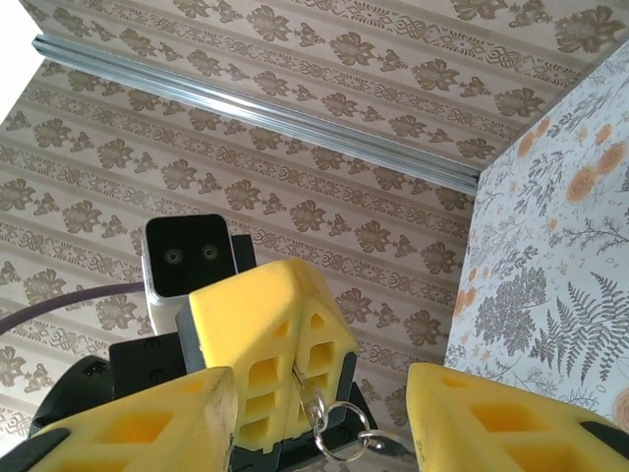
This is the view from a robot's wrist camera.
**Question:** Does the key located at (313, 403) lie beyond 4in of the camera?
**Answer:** Yes.

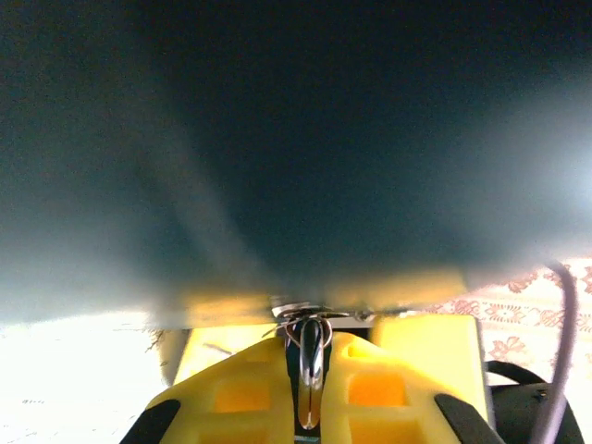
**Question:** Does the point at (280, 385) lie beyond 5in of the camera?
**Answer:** No.

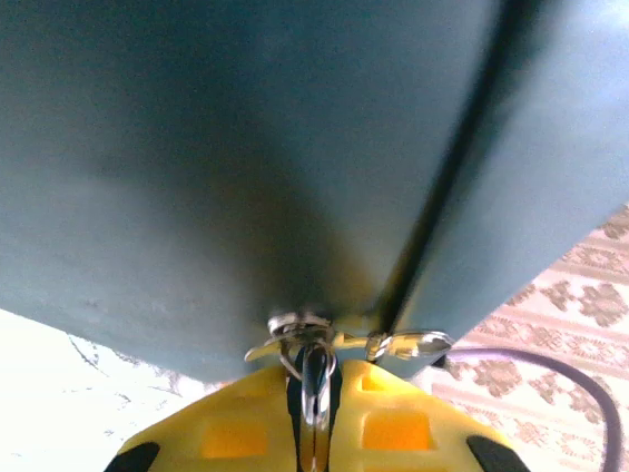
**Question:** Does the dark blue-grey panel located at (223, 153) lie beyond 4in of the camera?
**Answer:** No.

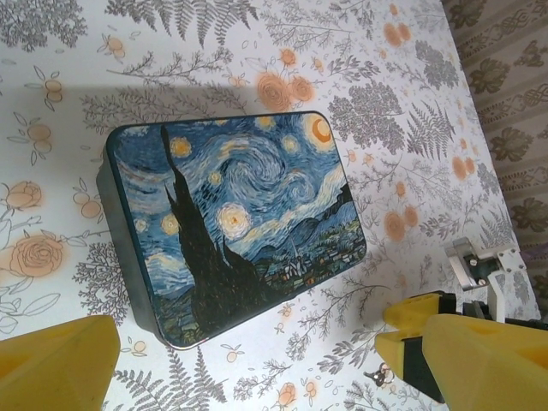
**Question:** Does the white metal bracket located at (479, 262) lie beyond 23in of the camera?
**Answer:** No.

